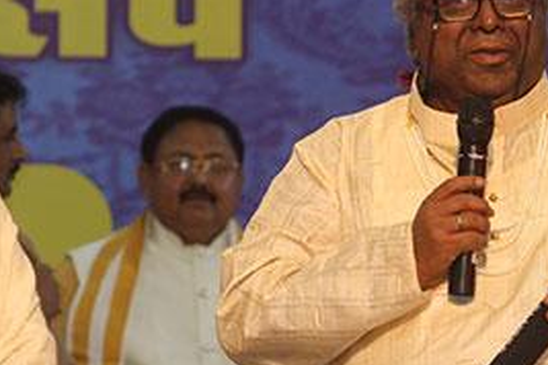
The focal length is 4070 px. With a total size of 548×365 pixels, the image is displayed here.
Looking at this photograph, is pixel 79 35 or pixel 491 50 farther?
pixel 79 35

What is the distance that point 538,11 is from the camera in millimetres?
6661

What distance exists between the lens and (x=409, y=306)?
635 cm

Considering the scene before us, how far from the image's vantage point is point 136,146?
10636mm

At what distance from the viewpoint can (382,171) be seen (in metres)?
6.71

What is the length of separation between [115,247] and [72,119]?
1.17ft

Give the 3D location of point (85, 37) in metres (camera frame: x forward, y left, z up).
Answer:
(10.66, 0.50, 0.38)

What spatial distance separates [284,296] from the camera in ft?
21.1

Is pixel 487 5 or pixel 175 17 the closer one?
pixel 487 5

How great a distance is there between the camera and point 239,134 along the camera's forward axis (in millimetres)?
10558

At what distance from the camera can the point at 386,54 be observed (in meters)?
10.7

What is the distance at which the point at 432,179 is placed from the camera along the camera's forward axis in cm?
667

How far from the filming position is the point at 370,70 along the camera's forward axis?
1066 centimetres

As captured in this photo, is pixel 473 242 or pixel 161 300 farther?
pixel 161 300

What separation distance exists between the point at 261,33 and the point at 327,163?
389 centimetres

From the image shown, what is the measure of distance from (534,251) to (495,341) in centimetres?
18

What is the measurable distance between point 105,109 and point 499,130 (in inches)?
161

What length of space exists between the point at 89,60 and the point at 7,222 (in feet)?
10.9

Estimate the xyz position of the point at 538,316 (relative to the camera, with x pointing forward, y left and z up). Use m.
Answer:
(6.27, -0.41, -0.21)

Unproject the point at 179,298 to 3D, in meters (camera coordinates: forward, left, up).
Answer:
(10.53, 0.24, -0.30)

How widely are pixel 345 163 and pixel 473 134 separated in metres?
0.53
